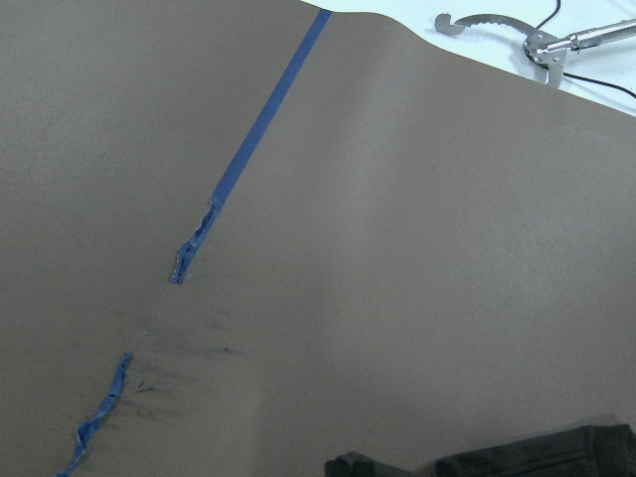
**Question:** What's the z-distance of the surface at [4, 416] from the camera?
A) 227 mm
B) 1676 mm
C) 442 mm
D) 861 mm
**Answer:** A

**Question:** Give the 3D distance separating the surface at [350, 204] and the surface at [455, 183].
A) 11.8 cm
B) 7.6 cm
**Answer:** B

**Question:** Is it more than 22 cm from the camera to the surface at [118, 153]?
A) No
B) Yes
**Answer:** B

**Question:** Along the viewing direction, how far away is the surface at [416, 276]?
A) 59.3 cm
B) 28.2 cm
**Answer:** B

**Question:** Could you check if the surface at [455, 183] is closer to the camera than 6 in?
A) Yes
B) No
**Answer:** B

